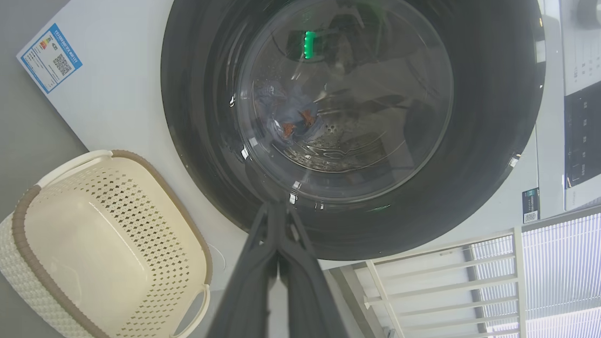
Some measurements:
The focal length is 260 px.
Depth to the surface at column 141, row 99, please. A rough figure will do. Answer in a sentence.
Its depth is about 41 centimeters.
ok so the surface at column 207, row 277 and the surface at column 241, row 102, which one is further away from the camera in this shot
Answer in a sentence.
I'd go with the surface at column 207, row 277.
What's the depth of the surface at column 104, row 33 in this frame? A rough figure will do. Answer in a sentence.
I'd say 37 centimeters.
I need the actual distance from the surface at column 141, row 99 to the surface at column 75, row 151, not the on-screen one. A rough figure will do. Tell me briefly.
Roughly 19 centimeters in a straight line.
